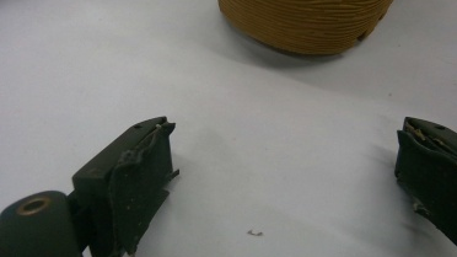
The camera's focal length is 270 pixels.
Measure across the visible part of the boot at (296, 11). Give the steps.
True size ≈ 7.8 cm
Edge pixels: (221, 11), (386, 11)
Apparent size = 386 − 221 = 165 px
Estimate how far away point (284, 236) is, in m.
0.090
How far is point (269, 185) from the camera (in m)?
0.099
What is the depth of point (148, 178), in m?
0.072
